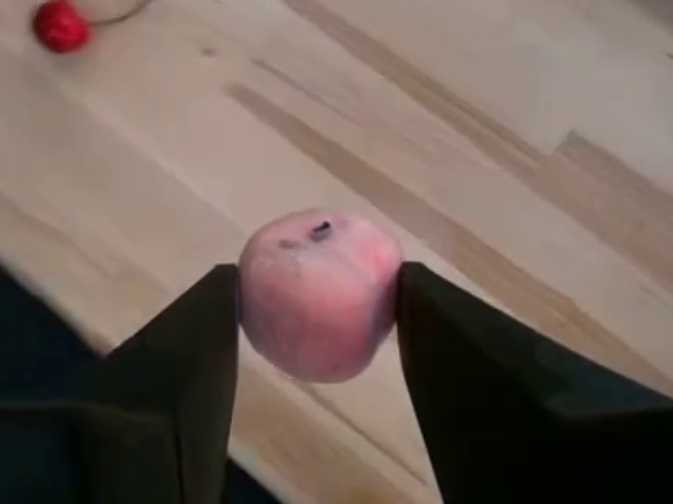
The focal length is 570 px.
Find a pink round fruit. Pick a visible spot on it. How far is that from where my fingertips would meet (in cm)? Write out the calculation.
Where the fingertips would meet: pixel (325, 288), depth ~ 10.9 cm
Pink round fruit: pixel (316, 269), depth ~ 10.2 cm
Ahead = object depth - fingertip depth = 10.2 - 10.9 = -0.7 cm
Right of the fingertips ~ -0.2 cm
Down from the fingertips ~ -0.4 cm
Straight-line distance = sqrt(ahead**2 + right**2 + down**2) = sqrt((-0.7)**2 + (-0.2)**2 + (-0.4)**2) = 0.8 cm
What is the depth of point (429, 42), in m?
0.220
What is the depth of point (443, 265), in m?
0.238
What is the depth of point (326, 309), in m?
0.102
